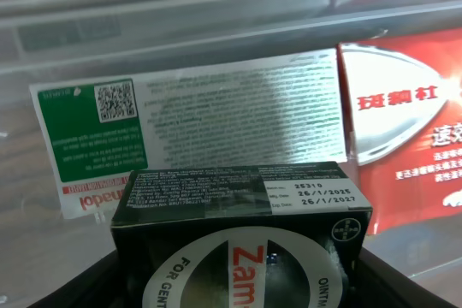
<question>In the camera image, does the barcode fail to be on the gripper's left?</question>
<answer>No</answer>
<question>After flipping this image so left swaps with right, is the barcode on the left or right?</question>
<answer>Right</answer>
